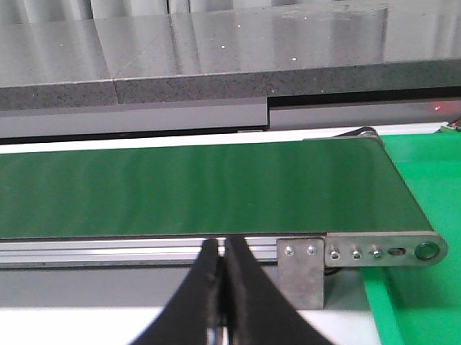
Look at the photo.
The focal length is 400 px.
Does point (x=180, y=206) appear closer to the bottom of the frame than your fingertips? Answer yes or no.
no
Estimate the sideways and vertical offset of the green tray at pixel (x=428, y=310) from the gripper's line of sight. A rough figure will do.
6 inches to the right / 6 inches down
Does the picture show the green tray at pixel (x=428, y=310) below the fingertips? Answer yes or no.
yes
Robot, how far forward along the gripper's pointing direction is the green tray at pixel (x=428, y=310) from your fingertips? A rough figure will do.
6 inches
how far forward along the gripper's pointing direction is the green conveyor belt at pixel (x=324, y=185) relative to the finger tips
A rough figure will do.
8 inches
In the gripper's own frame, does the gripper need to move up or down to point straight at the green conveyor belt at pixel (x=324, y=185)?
down
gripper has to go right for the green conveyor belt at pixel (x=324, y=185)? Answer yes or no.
yes
